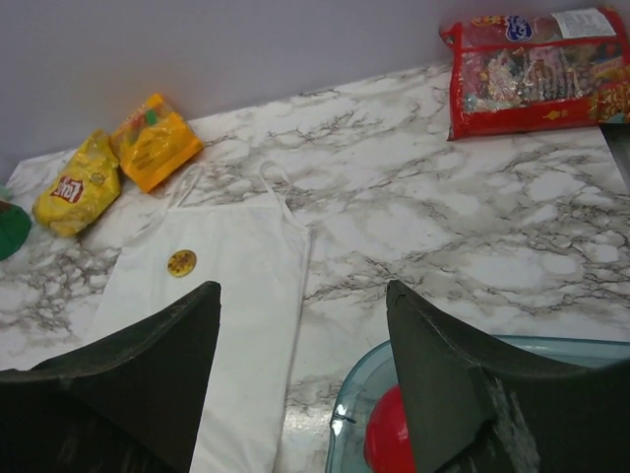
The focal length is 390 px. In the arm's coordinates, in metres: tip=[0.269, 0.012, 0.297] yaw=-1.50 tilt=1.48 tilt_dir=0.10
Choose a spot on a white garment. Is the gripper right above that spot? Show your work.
White garment: at (250, 246)
Going straight down, the gripper lands at: (389, 401)
Error right in the picture ~ -0.180 m
Error up in the picture ~ 0.230 m
Picture right, in the arm's axes = (cos(yaw), sin(yaw)) = (cos(-1.50), sin(-1.50)) = (0.071, -0.997)
Picture up, in the arm's axes = (-sin(yaw), cos(yaw)) = (0.997, 0.071)
Move = error right * picture right + error up * picture up = -0.180 * (0.071, -0.997) + 0.230 * (0.997, 0.071) = (0.217, 0.196) m
New position = tip + move = (0.269, 0.012) + (0.217, 0.196) = (0.486, 0.208) m
Distance to move = sqrt(0.217**2 + 0.196**2) = 0.292 m
Lined up (within 0.02 m)? 0.292 >= 0.02, so no
